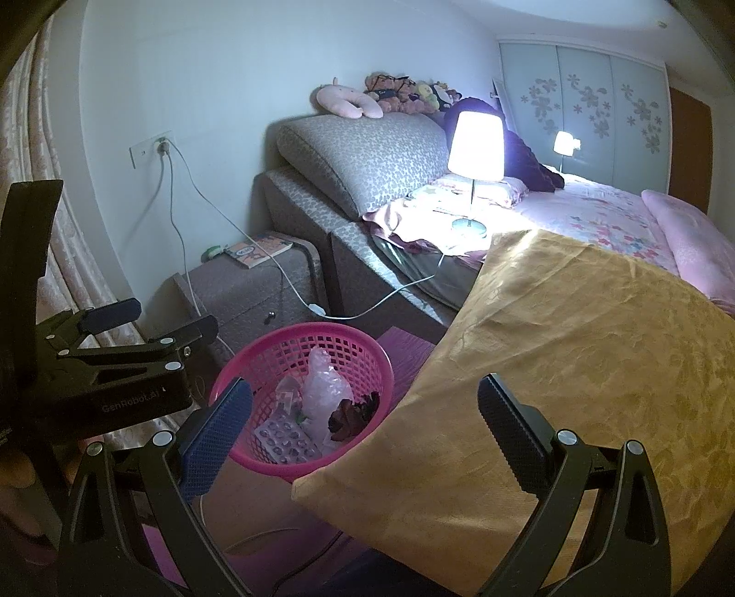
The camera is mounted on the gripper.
From the lens, point <331, 231> is about 90.9 cm away.
From the viewpoint of this photo, point <409, 145> is 112.6 cm away.
Point <331, 231> and point <486, 394> sit about 86.8 cm from each other.
